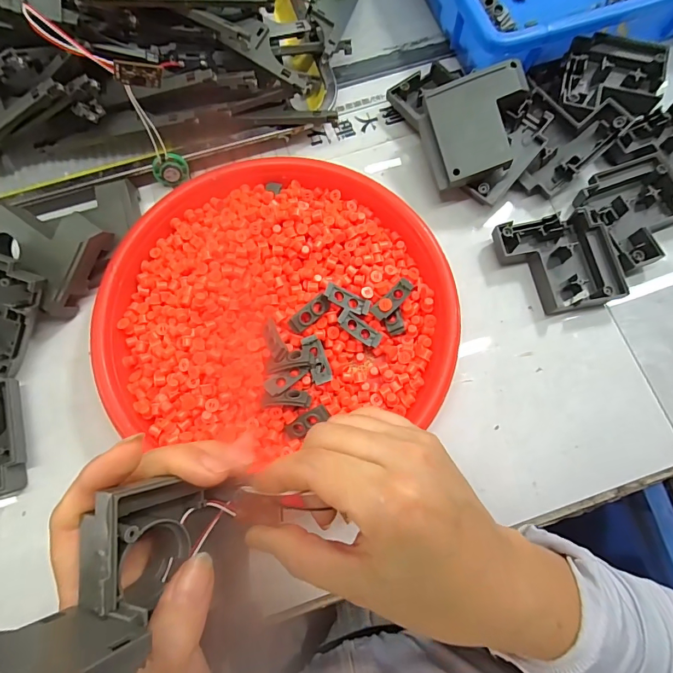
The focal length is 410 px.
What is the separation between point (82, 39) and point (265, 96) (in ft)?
0.43

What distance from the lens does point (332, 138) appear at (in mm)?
369

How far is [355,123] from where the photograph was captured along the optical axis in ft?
1.22

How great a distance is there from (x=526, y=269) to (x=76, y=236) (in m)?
0.34

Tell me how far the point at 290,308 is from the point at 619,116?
293mm

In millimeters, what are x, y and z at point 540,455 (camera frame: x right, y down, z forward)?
(146, 85, 293)

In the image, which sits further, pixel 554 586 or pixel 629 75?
pixel 629 75

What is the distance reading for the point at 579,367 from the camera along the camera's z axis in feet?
1.02

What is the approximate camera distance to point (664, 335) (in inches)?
12.43

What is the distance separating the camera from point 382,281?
0.30m

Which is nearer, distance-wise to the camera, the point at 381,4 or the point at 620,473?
the point at 620,473

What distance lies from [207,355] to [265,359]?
40 millimetres

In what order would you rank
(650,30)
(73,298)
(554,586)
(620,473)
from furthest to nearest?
(650,30)
(73,298)
(620,473)
(554,586)

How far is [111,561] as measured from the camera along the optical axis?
0.14m

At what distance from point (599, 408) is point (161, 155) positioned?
39.1cm

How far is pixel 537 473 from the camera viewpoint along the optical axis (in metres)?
0.29

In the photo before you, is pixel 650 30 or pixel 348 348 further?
pixel 650 30

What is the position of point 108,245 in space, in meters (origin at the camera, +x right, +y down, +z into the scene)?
(-0.171, -0.068, 0.305)

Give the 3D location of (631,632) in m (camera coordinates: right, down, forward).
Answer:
(0.141, 0.141, 0.194)

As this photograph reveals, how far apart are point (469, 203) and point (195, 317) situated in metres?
0.24

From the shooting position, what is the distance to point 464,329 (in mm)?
320

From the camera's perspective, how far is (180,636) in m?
0.14

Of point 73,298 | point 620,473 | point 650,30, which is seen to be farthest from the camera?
point 650,30
